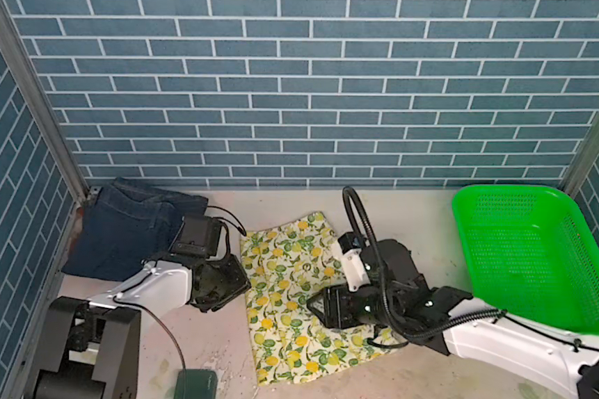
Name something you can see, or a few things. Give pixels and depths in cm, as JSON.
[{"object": "red plaid skirt", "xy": [81, 211], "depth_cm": 112.0}]
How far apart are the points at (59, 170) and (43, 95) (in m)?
0.20
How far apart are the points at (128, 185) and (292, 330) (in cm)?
49.9
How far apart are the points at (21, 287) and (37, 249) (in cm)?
9.8
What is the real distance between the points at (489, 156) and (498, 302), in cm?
35.8
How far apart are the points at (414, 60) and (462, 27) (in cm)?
10.6
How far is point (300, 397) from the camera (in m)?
0.92
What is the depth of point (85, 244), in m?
1.09
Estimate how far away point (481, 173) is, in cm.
125.1
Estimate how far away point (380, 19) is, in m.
0.95
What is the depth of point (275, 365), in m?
0.94
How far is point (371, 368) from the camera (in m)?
0.94
